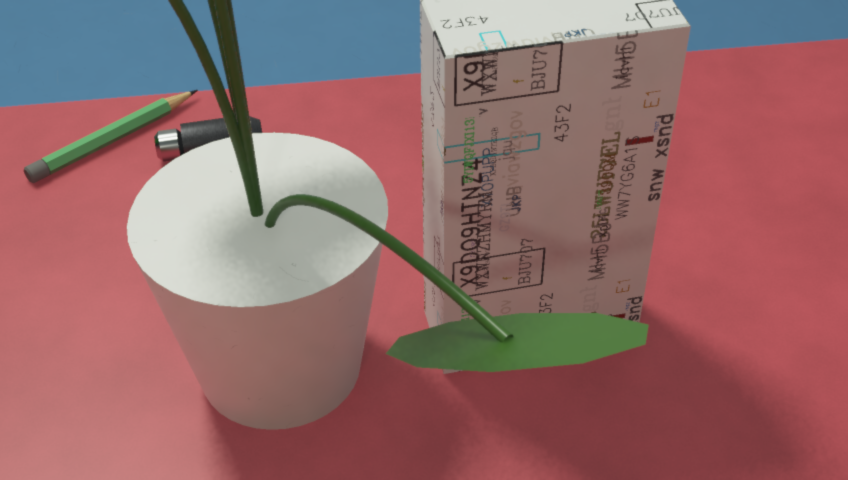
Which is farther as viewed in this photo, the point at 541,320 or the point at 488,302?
the point at 488,302

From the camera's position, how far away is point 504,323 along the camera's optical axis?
337 millimetres

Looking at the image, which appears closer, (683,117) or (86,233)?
(86,233)

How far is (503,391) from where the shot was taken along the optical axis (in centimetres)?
49.0

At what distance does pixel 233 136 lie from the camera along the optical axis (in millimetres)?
410

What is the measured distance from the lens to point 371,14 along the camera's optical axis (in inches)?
79.91

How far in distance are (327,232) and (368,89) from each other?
0.231 m

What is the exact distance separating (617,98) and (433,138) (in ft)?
0.226

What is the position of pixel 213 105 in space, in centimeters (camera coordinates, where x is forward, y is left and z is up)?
(63.9, 11.6, 7.4)

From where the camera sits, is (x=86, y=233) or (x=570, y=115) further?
(x=86, y=233)

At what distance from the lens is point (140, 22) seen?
2018mm

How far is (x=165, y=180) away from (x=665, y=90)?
19.5 centimetres

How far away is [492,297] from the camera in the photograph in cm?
47.0

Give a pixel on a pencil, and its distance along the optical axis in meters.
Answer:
(103, 137), 0.607 meters

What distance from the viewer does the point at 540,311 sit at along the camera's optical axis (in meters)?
0.482

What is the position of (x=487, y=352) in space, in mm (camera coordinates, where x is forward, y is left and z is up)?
(312, -17, -30)

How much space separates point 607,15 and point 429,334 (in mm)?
135

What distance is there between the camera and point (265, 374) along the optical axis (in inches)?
17.39
